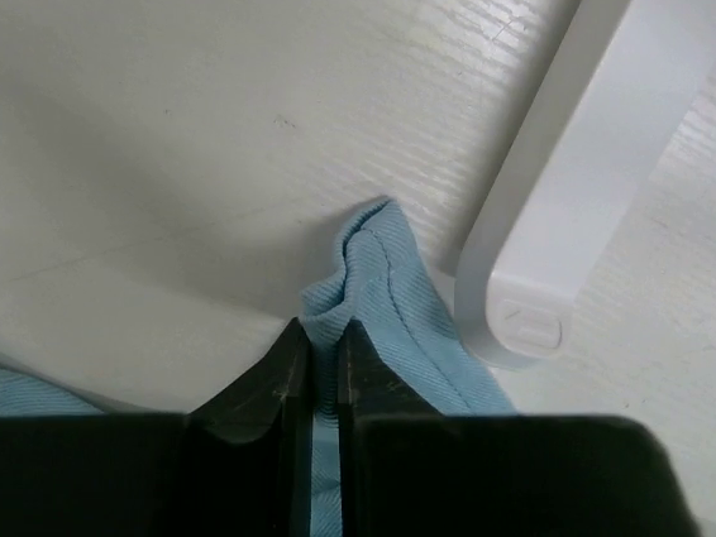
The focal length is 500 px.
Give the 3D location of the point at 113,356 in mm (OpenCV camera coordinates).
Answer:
(-76, 28, 152)

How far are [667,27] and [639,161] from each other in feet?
0.096

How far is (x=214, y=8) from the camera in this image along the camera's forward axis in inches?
4.64

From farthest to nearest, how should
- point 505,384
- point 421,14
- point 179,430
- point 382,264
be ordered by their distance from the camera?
1. point 505,384
2. point 382,264
3. point 421,14
4. point 179,430

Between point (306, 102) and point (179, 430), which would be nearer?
point (179, 430)

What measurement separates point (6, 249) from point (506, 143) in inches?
5.60

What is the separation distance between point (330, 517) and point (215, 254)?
0.337ft

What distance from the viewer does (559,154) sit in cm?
11.9

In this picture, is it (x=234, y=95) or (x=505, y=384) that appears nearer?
(x=234, y=95)

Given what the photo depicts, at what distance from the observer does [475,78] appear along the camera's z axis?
0.421ft

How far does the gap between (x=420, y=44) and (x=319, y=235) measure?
5.7 centimetres

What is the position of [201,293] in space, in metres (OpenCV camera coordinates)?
(-0.046, 0.008, 0.146)

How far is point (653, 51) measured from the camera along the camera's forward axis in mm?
111

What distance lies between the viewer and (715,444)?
18.7 cm

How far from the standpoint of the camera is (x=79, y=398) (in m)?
0.157

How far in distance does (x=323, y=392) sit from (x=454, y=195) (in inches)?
2.57

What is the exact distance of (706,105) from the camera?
5.38 inches

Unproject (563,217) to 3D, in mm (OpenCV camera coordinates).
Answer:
(52, -13, 125)

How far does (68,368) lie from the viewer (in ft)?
0.501

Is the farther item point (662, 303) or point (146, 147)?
point (662, 303)

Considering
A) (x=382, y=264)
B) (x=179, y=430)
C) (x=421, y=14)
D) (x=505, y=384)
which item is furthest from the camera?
(x=505, y=384)

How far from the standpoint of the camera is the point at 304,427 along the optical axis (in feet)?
0.294

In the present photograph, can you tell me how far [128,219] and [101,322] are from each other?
3.5 centimetres
